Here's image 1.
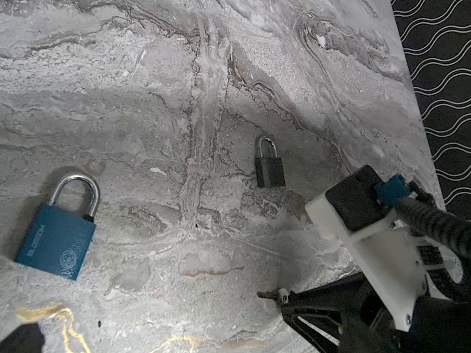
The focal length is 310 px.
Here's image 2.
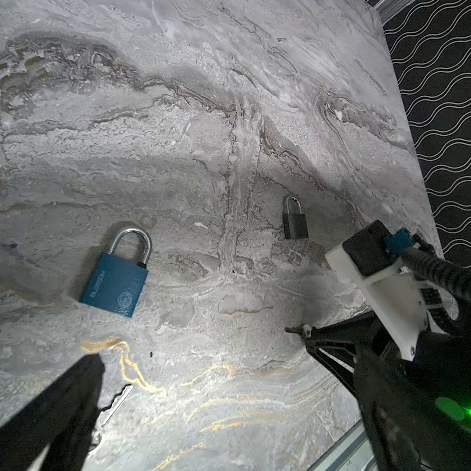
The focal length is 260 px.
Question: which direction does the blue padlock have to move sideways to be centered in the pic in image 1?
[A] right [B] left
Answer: A

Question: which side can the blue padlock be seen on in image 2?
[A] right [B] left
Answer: B

